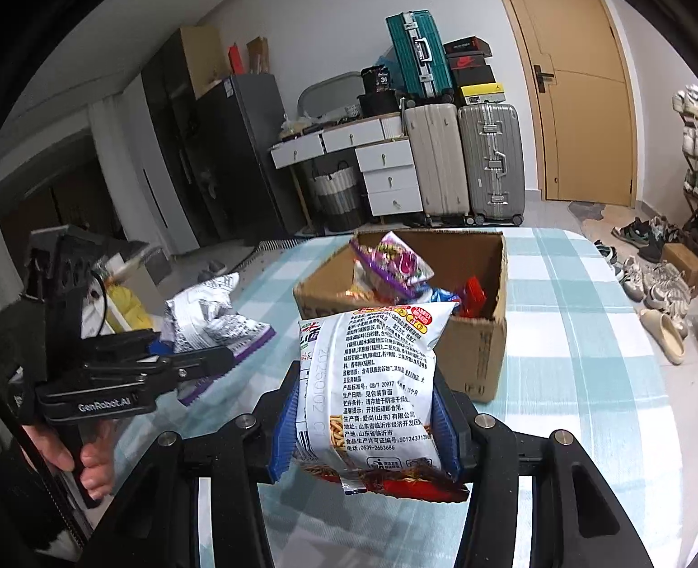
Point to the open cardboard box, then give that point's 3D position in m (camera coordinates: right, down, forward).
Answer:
(478, 350), at (0.096, 0.048, 0.186)

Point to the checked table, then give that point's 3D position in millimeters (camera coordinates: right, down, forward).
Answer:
[577, 305], at (297, 22, 270)

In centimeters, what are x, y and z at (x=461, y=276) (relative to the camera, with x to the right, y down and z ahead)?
(14.1, -1.1, 32.9)

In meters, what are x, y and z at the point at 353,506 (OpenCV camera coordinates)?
(0.001, 0.178, 0.170)

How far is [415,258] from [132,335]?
280 millimetres

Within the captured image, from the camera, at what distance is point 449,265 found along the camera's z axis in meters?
0.330

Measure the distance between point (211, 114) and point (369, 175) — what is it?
1.418 metres

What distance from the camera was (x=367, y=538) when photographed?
0.142 meters

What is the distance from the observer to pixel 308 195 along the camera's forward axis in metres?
2.113

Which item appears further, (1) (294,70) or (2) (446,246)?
(1) (294,70)

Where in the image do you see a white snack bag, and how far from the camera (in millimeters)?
(369, 377), 86 millimeters

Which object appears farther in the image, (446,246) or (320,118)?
(320,118)

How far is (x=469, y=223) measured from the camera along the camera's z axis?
1.564 meters

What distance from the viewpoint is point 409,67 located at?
120.9 cm

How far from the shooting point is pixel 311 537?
15.0 centimetres

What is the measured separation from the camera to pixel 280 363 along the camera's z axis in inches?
13.61

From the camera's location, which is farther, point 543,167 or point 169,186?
point 169,186

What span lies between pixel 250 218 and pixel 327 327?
7.714 feet

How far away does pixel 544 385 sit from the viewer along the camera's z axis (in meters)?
0.205

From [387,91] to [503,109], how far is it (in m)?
0.691
